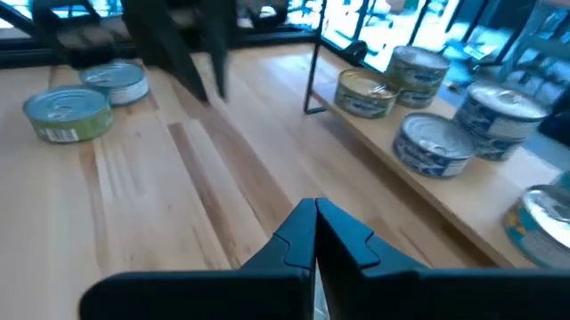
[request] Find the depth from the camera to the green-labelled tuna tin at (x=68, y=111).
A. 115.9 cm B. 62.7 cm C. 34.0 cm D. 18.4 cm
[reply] C. 34.0 cm
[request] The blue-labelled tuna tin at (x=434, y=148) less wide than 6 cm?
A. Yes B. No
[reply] B. No
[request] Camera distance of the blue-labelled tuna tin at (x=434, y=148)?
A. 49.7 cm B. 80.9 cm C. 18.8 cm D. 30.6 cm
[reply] D. 30.6 cm
